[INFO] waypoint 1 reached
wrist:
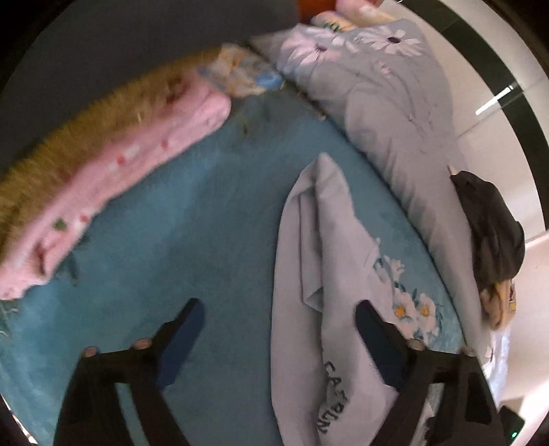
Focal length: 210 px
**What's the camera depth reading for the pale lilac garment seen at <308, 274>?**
18.9 centimetres

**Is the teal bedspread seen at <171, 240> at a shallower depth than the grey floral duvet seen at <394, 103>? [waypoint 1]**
Yes

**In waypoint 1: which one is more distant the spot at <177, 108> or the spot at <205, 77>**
The spot at <205, 77>

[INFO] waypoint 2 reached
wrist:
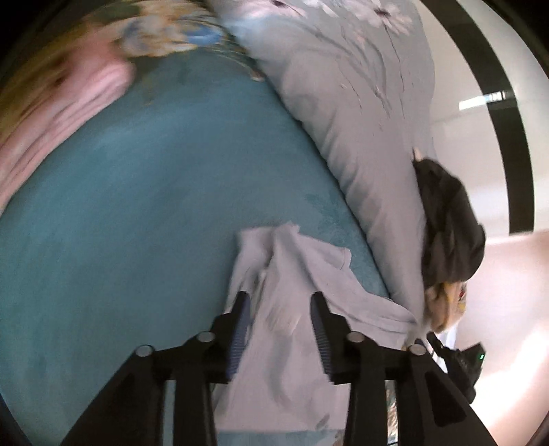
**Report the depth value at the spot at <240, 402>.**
15.8 centimetres

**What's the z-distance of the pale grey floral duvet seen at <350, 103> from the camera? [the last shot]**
24.5 centimetres

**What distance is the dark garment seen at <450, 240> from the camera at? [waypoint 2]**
40.6 centimetres

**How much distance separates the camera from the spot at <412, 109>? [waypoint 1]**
46.2 centimetres

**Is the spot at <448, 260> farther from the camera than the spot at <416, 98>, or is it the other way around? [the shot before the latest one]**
The spot at <416, 98>

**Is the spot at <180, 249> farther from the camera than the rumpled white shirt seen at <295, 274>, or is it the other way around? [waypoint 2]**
The rumpled white shirt seen at <295, 274>

